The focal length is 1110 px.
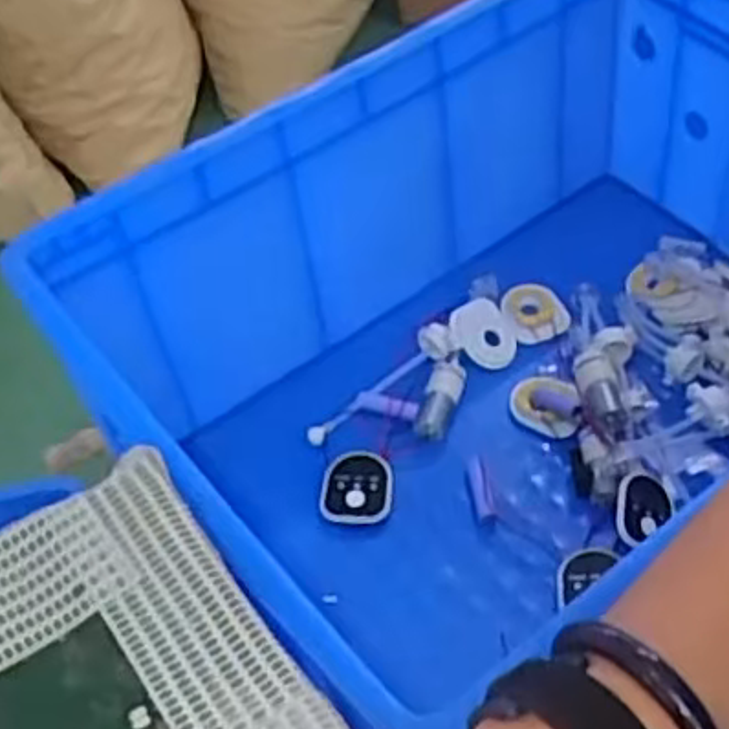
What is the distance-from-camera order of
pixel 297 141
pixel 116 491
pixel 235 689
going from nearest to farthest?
pixel 235 689, pixel 116 491, pixel 297 141

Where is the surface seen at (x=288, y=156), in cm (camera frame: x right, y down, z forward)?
(-4.9, -13.6, 73.8)

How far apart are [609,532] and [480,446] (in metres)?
0.115

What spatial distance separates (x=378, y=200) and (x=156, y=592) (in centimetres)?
44.0

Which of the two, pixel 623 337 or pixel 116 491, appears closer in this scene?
pixel 116 491

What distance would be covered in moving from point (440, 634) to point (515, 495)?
4.74 inches

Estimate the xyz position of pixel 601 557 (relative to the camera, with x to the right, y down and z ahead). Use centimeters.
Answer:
(16.0, 13.0, 73.4)

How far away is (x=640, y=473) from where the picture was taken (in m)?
0.752

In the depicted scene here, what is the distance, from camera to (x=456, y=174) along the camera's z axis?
85.8 centimetres

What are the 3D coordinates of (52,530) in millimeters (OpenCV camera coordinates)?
(-128, 69, 467)

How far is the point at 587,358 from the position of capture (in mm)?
812

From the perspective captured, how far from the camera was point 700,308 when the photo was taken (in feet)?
2.742

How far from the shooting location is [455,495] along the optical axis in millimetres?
786

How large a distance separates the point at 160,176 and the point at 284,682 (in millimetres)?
381

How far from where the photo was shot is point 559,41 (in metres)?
0.829

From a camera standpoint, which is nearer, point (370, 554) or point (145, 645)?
point (145, 645)

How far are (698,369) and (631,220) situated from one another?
206mm

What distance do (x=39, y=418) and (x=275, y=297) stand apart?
82.5 cm

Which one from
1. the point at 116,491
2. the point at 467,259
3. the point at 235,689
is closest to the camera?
the point at 235,689

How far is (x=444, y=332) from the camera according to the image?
0.852m

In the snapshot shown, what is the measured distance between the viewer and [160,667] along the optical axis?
42.2 cm

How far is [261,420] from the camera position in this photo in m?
0.836
